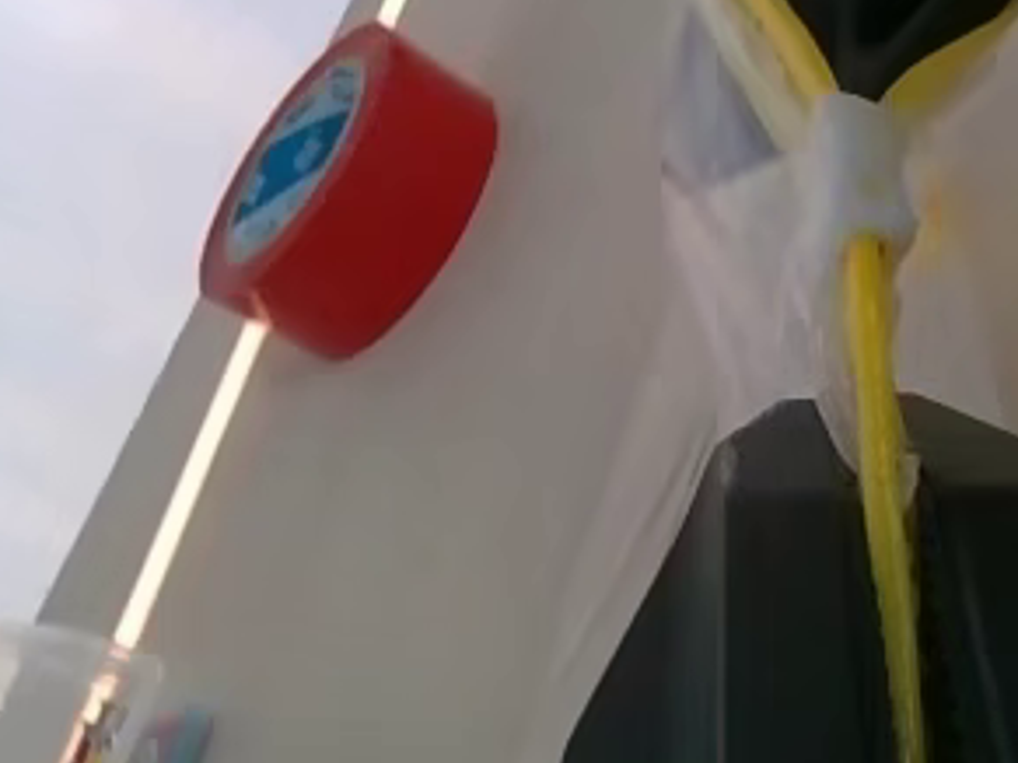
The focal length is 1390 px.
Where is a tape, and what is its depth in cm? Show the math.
Pixel: (355, 187)
Endpoints: (274, 328), (432, 64)
Span in the image = √((432 − 274)² + (328 − 64)²) = 308 px
True span ≈ 9.9 cm
Distance from the camera = focal length × true span / span in the image = 1390 × 9.9 / 308 = 44.7 cm
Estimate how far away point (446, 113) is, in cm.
44.5
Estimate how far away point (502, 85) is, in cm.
48.1
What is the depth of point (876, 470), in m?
0.075
